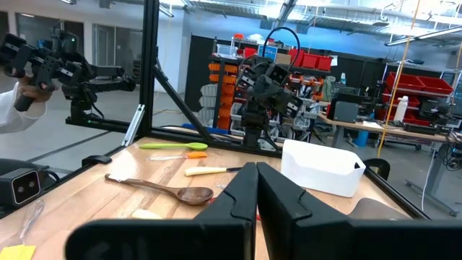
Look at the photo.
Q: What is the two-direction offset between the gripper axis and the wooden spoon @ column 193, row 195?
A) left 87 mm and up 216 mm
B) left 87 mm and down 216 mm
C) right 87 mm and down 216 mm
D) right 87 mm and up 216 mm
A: B) left 87 mm and down 216 mm
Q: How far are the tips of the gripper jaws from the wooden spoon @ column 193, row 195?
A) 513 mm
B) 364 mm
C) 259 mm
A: B) 364 mm
